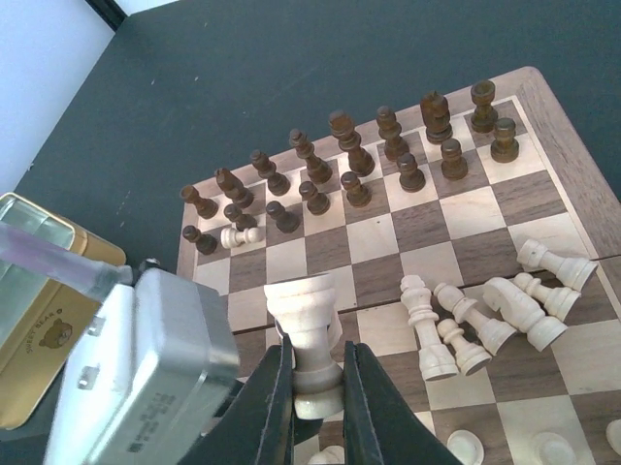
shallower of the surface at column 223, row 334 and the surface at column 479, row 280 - the surface at column 223, row 334
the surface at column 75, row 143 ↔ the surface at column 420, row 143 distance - 49.3 centimeters
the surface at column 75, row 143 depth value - 53.2 centimeters
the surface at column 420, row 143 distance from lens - 26.1 centimeters
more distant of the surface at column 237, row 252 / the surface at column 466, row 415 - the surface at column 237, row 252
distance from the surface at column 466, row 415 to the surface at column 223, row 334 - 14.0 centimeters
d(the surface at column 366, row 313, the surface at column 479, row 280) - 6.5 centimeters
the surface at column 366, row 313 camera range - 22.2 centimeters
